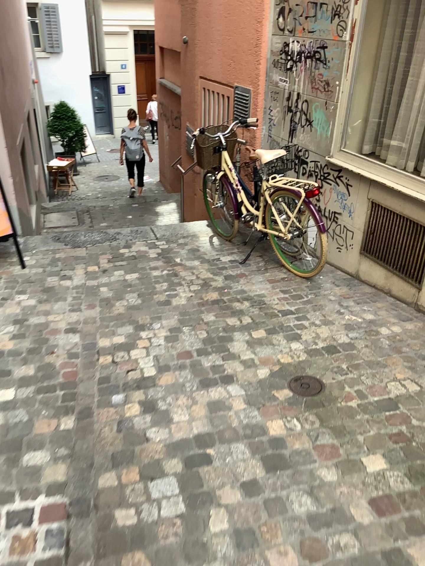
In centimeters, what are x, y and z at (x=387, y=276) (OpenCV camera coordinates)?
(123, 0, 330)

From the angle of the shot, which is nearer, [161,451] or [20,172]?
[161,451]

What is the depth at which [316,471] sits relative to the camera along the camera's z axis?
1857 millimetres

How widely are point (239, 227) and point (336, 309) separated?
1632 mm

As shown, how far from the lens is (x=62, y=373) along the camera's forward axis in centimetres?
252

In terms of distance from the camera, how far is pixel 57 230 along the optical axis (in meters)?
4.87

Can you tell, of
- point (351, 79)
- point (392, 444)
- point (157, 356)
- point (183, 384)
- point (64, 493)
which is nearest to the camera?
point (64, 493)

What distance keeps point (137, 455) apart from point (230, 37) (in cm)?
390

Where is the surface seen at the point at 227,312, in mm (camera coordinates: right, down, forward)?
(110, 234, 3160)

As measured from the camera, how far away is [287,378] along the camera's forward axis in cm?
244

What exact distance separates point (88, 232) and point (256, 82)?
2.19m

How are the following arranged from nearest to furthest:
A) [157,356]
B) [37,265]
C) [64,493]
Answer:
[64,493] < [157,356] < [37,265]

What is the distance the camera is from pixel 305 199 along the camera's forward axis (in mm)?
3357

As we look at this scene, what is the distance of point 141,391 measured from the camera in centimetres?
238

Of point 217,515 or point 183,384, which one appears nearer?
point 217,515

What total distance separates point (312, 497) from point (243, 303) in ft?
5.47

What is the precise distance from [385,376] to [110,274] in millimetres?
2267

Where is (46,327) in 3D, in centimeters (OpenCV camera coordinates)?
(-105, 32, 299)

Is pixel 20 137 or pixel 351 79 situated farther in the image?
pixel 20 137

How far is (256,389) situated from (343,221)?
1779mm

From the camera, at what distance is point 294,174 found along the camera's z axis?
411 cm

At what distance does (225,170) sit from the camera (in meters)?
4.09

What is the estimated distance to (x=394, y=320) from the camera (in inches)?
116
